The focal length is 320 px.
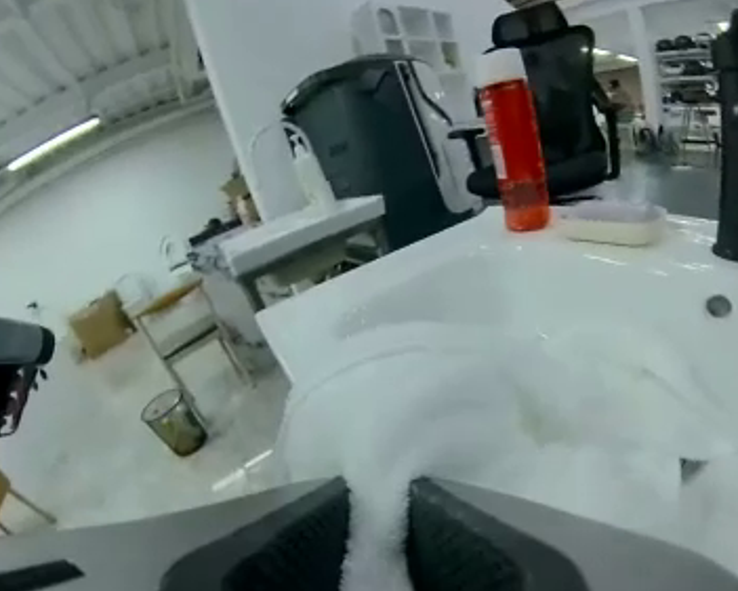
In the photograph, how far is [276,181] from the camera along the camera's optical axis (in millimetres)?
1567

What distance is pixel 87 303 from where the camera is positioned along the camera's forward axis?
3.83 meters

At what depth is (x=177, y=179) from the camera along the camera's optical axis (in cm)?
423.0

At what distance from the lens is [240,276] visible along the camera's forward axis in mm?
807

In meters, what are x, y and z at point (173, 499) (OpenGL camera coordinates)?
(-0.859, -0.863, -1.092)

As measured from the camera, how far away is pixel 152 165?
157.62 inches

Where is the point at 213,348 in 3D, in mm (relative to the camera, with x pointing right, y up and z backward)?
(-1303, -423, -2484)

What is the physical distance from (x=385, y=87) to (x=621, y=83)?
17.491 feet

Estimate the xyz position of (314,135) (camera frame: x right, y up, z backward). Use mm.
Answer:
(-260, 760, -1429)

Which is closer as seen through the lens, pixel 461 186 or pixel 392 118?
pixel 392 118

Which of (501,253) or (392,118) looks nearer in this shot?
(501,253)

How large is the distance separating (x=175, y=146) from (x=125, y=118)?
820 mm

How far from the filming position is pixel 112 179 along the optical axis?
3.76 meters

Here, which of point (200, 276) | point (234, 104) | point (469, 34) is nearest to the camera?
point (234, 104)

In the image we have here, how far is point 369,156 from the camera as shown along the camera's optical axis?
1280 mm

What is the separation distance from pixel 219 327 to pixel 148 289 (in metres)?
3.73

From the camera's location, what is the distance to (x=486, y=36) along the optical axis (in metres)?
2.83

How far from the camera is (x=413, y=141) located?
4.450ft

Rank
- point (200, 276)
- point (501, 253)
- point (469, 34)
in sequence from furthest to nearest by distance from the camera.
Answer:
1. point (469, 34)
2. point (200, 276)
3. point (501, 253)

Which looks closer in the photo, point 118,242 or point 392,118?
point 392,118

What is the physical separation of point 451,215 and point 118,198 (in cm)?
474.2

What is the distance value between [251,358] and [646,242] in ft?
6.41

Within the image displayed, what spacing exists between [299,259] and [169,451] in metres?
1.35
